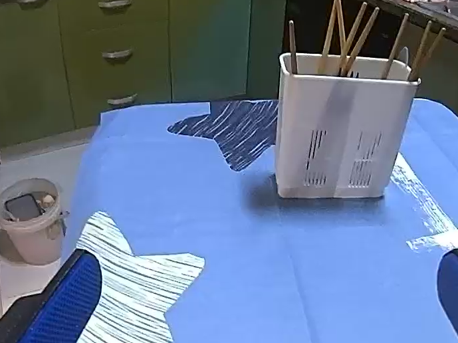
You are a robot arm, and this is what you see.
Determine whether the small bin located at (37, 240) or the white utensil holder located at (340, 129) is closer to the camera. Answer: the white utensil holder
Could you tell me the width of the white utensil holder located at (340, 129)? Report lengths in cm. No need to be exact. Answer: 14 centimeters
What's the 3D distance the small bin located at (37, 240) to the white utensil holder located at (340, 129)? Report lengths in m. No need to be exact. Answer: 1.12 meters
